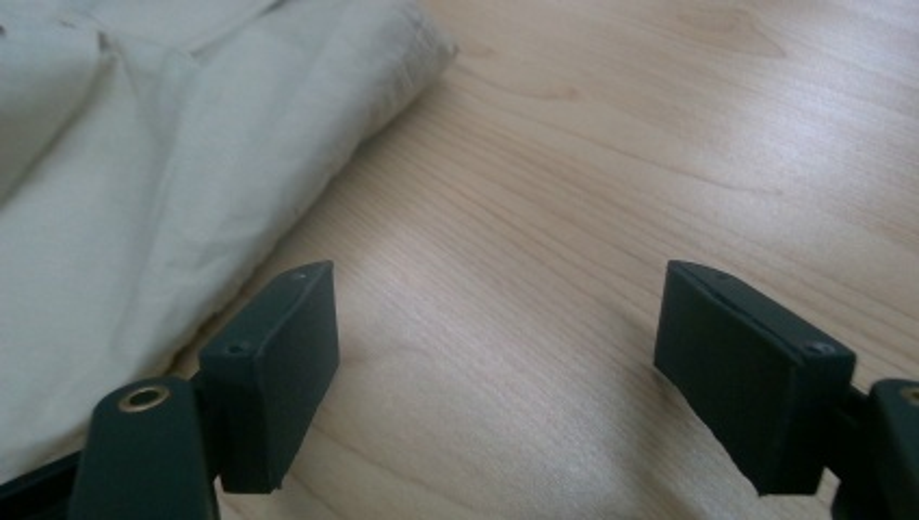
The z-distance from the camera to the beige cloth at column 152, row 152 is 11.8 cm.
